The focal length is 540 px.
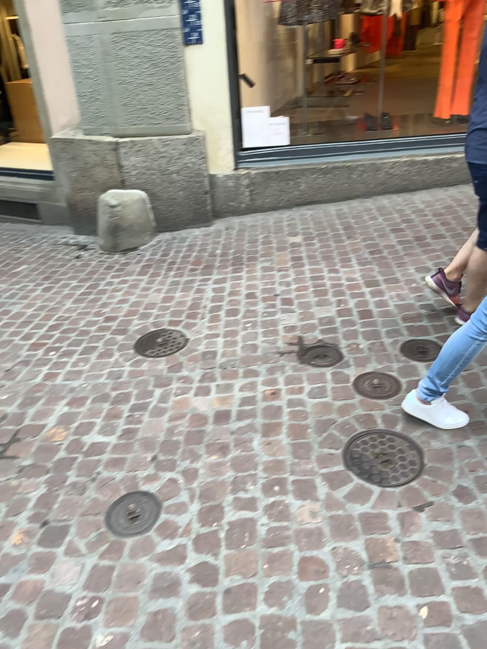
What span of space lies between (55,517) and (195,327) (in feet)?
4.42

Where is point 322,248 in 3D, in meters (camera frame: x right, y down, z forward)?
(0.56, -0.48, 3.76)

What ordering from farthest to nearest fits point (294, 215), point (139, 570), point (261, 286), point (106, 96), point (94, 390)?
point (294, 215) > point (106, 96) > point (261, 286) > point (94, 390) > point (139, 570)

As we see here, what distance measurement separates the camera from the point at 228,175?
4352mm

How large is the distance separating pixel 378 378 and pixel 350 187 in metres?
2.40

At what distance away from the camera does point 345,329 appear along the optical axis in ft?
9.33

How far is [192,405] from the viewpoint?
2.46 meters

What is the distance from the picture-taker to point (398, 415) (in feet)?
7.32

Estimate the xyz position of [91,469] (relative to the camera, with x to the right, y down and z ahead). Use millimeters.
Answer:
(-609, 612, 2178)

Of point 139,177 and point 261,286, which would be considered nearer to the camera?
point 261,286

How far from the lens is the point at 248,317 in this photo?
3.08m

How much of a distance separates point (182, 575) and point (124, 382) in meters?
1.17

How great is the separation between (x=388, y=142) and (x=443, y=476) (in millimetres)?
3269

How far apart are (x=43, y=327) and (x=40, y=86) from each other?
89.5 inches

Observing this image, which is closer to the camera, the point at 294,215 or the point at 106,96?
the point at 106,96

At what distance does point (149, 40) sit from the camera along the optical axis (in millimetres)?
3787

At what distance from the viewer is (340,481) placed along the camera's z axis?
77.1 inches

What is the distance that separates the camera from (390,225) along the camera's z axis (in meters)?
3.96

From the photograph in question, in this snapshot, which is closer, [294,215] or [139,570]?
[139,570]

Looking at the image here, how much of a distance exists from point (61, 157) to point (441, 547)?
13.1 feet

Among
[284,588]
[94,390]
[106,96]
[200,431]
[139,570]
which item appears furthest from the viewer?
[106,96]

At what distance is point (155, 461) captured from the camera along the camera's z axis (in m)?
2.18

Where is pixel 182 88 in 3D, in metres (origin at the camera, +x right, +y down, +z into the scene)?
(-0.44, -1.69, 3.99)
